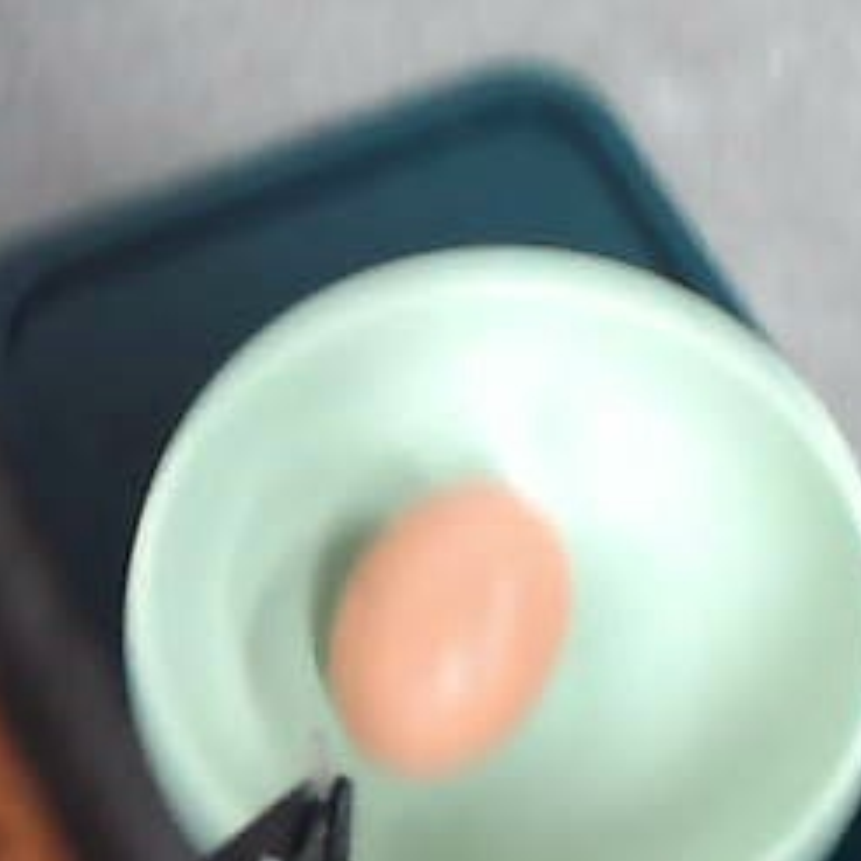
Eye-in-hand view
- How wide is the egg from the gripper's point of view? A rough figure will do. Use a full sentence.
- The real width of the egg is roughly 47mm.
